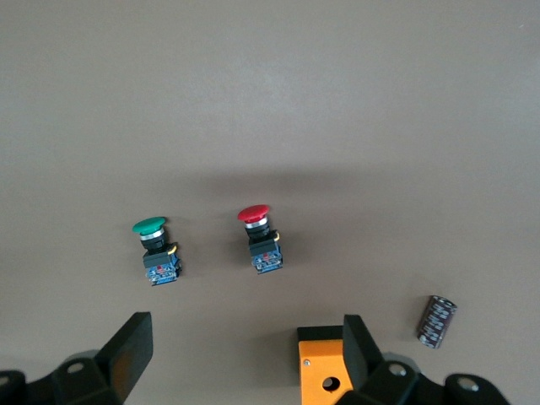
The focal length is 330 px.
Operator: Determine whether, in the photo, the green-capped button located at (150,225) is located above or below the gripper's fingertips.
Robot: above
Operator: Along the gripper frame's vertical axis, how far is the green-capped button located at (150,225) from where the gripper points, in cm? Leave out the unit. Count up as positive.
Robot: 0.9
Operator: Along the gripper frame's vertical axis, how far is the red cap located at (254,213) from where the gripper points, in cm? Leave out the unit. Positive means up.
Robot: 2.3
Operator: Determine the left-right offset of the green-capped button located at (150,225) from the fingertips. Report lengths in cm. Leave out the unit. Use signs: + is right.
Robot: -12.9
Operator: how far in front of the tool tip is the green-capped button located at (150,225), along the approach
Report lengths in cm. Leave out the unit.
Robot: 21.9
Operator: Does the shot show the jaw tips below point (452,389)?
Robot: no
